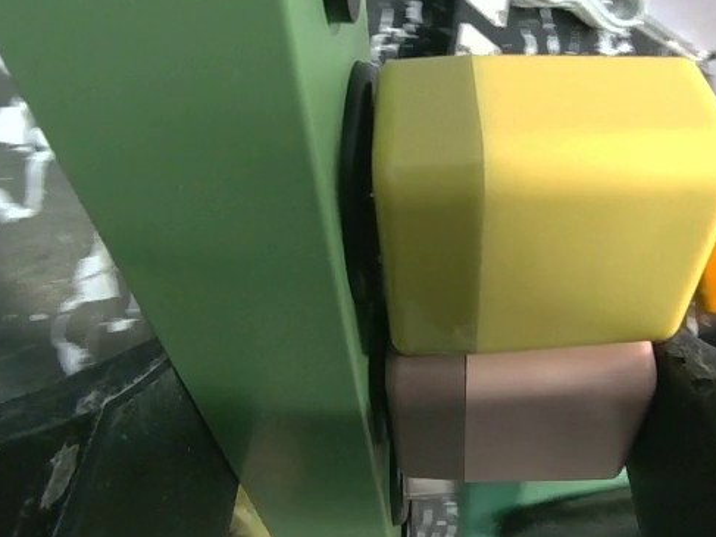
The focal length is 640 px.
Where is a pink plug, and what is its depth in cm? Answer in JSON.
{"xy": [522, 409], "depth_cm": 10.3}
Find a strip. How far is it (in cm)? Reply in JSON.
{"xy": [199, 162], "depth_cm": 6.7}
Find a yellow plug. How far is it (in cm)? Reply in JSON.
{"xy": [552, 199], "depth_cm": 7.7}
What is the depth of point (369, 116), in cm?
8.7
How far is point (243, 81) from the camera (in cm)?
6.2
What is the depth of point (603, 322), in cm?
9.6
